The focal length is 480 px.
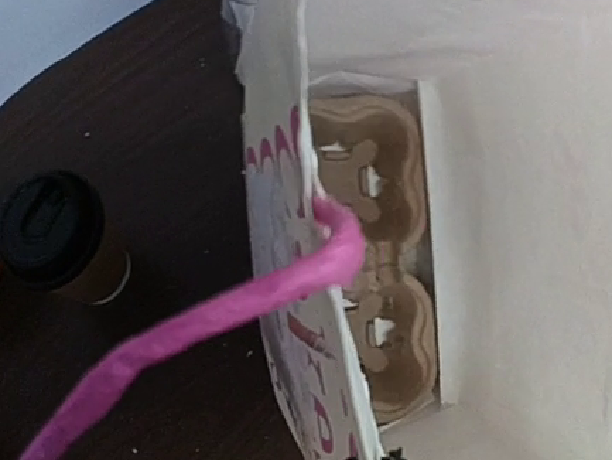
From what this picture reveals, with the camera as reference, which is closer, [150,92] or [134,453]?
[134,453]

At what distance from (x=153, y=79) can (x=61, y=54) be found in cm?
15.0

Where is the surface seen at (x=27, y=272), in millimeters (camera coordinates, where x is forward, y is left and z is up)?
(285, 189, -28)

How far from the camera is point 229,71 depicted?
1.550 ft

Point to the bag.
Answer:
(585,234)

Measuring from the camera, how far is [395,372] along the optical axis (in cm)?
24.7

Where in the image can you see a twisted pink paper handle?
[190, 333]

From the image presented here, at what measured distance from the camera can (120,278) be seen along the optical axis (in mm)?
376

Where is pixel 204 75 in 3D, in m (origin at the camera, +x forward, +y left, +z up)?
(0.472, 0.109, 0.159)

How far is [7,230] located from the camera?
0.29 meters

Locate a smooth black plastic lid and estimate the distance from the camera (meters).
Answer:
(45,217), 0.298 meters

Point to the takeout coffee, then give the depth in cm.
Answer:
(65, 255), 29.1 cm

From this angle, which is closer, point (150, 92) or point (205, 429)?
point (205, 429)

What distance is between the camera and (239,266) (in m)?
0.39

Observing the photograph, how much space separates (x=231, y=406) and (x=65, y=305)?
172 millimetres

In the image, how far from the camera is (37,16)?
0.45 meters

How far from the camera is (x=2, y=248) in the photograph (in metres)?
0.29

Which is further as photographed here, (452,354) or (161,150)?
(161,150)

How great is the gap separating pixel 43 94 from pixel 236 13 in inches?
10.72

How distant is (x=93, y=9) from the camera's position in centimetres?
49.6

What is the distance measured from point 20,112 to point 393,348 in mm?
483
